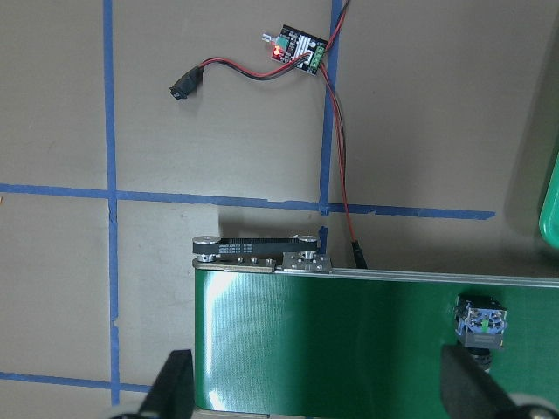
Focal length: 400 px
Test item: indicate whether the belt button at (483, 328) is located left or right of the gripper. right
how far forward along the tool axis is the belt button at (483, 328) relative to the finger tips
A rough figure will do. 20 cm
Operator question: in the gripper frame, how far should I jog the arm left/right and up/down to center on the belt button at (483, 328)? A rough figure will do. right 17 cm and down 7 cm
